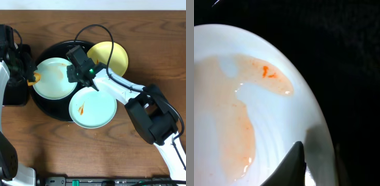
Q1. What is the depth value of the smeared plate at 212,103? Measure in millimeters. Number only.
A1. 135

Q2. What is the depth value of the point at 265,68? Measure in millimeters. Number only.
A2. 114

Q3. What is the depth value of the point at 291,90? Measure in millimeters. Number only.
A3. 105

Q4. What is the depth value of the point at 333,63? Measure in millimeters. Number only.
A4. 99

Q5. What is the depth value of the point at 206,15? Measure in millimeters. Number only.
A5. 144

